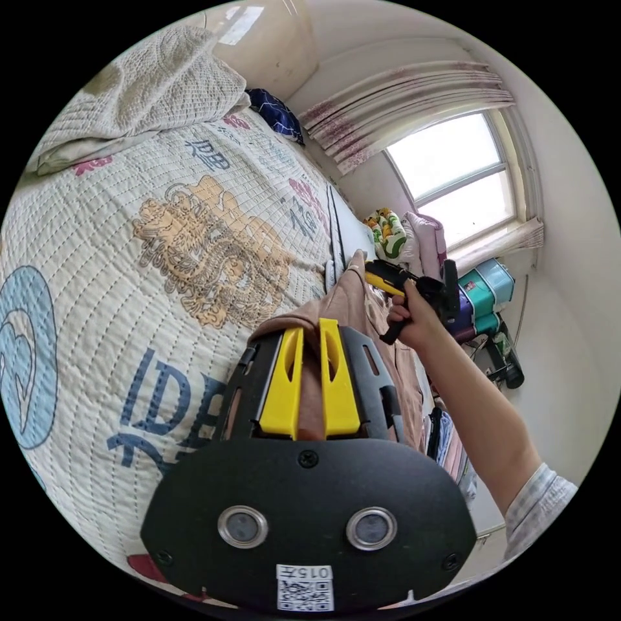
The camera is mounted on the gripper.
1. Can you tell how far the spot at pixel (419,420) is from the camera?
56.0 centimetres or so.
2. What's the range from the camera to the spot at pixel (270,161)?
Its depth is about 46.2 centimetres.
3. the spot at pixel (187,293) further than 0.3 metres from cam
no
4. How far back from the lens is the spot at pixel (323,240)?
55.0 centimetres, roughly.
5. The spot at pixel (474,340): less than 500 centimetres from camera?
yes
